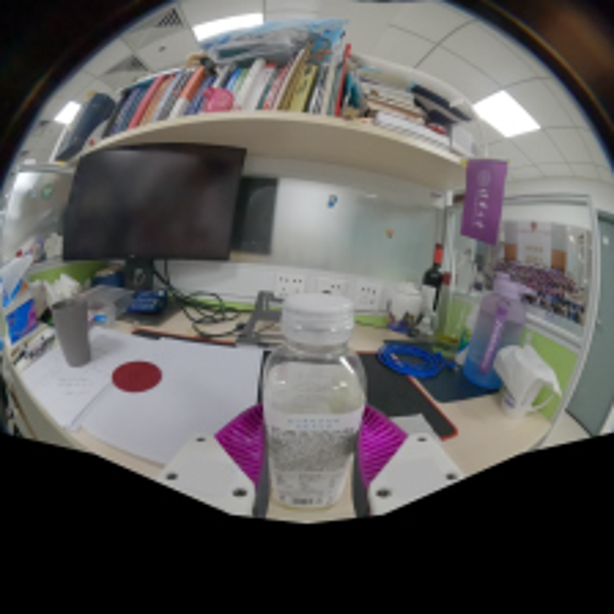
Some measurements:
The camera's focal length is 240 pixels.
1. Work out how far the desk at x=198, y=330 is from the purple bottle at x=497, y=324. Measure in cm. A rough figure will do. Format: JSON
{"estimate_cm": 61}
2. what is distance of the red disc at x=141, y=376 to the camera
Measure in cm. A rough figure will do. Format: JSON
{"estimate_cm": 28}
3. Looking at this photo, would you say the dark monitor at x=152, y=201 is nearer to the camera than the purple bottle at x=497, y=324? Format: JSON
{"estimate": false}
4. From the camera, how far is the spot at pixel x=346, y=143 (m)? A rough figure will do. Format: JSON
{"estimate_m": 0.46}
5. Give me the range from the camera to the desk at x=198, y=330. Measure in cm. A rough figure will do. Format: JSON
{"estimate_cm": 49}
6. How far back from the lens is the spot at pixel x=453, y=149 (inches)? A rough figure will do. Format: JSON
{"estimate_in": 17}
